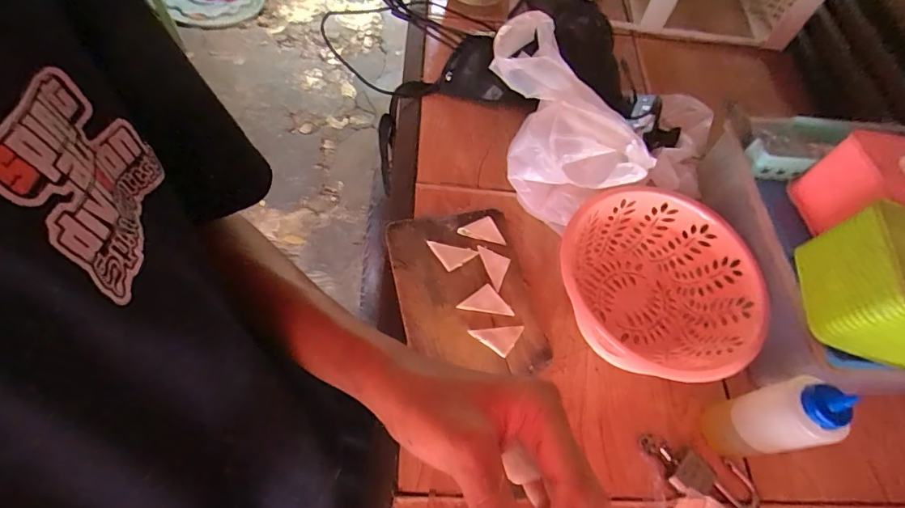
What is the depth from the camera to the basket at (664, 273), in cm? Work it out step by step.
Edge pixels: (563, 285), (765, 285)
Physical span parallel to the image plane ≈ 25.2 cm
Span in the image = 765 - 563 = 202 px
Focal length ≈ 460 px
Distance from the camera = focal length × physical span / span in the image = 460 × 25.2 / 202 = 57.4 cm
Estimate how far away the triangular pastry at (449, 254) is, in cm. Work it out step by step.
Edge pixels: (426, 243), (478, 253)
Physical span parallel to the image plane ≈ 6.9 cm
Span in the image = √((478 - 426)² + (253 - 243)²) = 53 px
Distance from the camera = focal length × physical span / span in the image = 460 × 6.9 / 53 = 59.9 cm
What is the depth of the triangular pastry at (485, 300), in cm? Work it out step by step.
Edge pixels: (455, 306), (514, 314)
Physical span parallel to the image plane ≈ 7.4 cm
Span in the image = √((514 - 455)² + (314 - 306)²) = 60 px
Distance from the camera = focal length × physical span / span in the image = 460 × 7.4 / 60 = 56.7 cm
